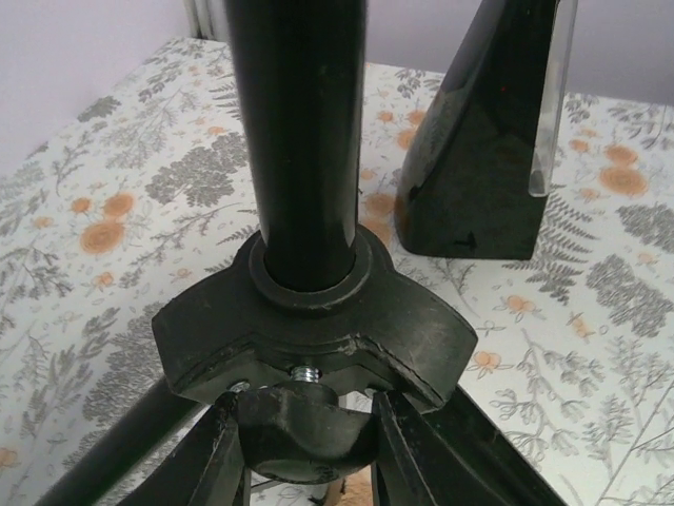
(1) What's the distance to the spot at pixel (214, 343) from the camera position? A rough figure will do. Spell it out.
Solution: four inches
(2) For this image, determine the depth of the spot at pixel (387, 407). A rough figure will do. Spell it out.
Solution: three inches
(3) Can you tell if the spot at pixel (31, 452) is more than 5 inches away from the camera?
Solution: yes
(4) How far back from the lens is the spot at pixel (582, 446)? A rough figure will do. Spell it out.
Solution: eleven inches
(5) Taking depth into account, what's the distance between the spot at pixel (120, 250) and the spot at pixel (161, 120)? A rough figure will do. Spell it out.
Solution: eight inches
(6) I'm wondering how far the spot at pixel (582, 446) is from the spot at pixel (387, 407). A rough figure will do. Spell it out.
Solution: ten inches
